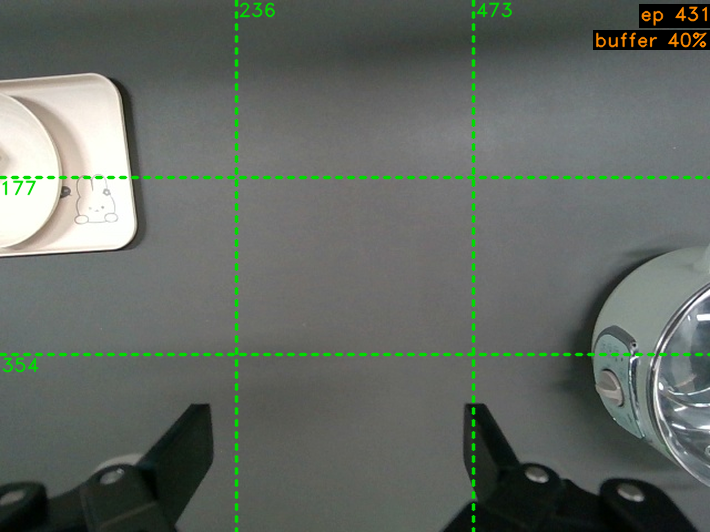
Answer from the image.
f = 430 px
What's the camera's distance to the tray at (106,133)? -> ~0.547 m
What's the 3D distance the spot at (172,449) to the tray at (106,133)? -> ~0.552 m
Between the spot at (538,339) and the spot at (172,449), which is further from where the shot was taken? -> the spot at (538,339)
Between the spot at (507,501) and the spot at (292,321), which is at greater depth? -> the spot at (292,321)
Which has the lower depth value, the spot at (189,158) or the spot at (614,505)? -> the spot at (614,505)
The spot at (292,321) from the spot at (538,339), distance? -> ~0.320 m
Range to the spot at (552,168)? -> ~0.522 m
